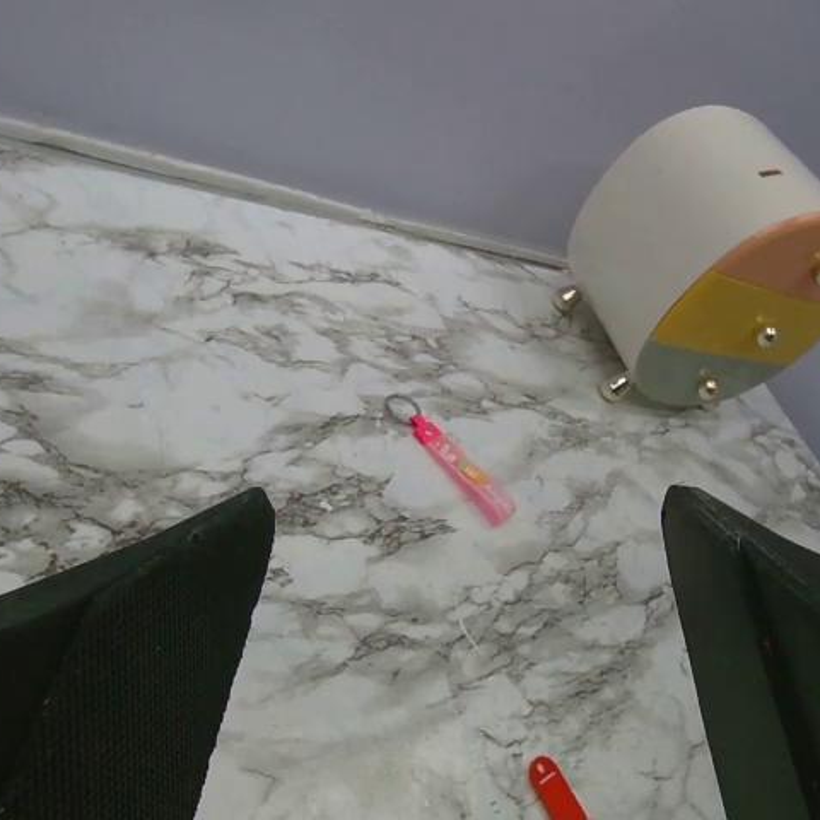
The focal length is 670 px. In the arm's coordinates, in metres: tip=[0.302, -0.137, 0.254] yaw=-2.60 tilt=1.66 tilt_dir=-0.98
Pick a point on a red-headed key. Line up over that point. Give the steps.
Red-headed key: at (556, 795)
Where the gripper would land: (221, 803)
Gap right in the image: about 0.178 m
Gap up in the image: about 0.026 m
Image right, in the arm's axes = (cos(yaw), sin(yaw)) = (cos(-2.60), sin(-2.60)) = (-0.857, -0.516)
Image up, in the arm's axes = (-sin(yaw), cos(yaw)) = (0.516, -0.857)
Move = gap right * image right + gap up * image up = 0.178 * (-0.857, -0.516) + 0.026 * (0.516, -0.857) = (-0.139, -0.114) m
New position = tip + move = (0.302, -0.137) + (-0.139, -0.114) = (0.163, -0.251) m
Length of the move = sqrt((-0.139)^2 + (-0.114)^2) = 0.180 m
Lined up to begin with (within 0.02 m)? 0.180 >= 0.02, so no
